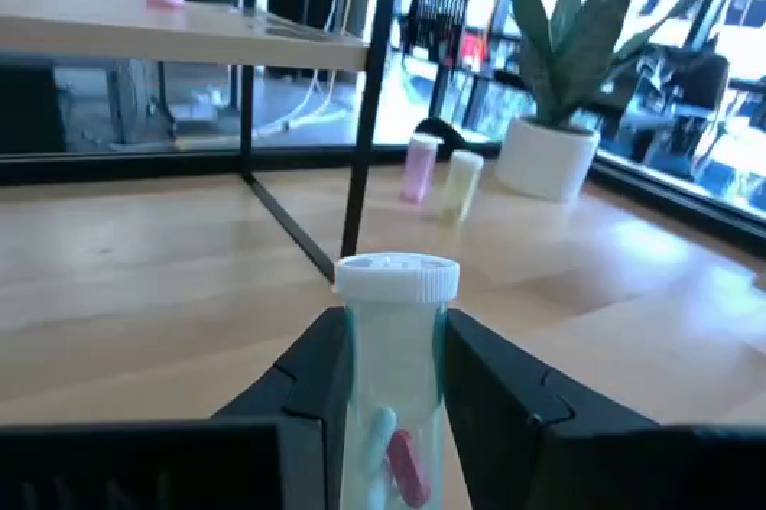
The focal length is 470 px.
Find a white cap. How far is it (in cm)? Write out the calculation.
Location: (383, 278)
Edges: (336, 278), (457, 278)
Size in pixels = 457 − 336 = 121 px
Real size ≈ 2.5 cm
Distance from the camera = focal length × real size ÷ size in pixels = 470 × 2.5 ÷ 121 = 9.7 cm
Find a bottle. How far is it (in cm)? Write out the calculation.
Location: (467, 162)
Edges: (451, 222), (469, 152)
Size in pixels = √((469 − 451)² + (222 − 152)²) = 72 px
Real size ≈ 6.4 cm
Distance from the camera = focal length × real size ÷ size in pixels = 470 × 6.4 ÷ 72 = 41.8 cm
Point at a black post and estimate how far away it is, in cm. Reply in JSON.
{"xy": [377, 54], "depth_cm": 23.7}
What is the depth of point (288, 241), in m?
0.356
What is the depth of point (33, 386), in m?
0.207
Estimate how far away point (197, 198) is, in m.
0.400
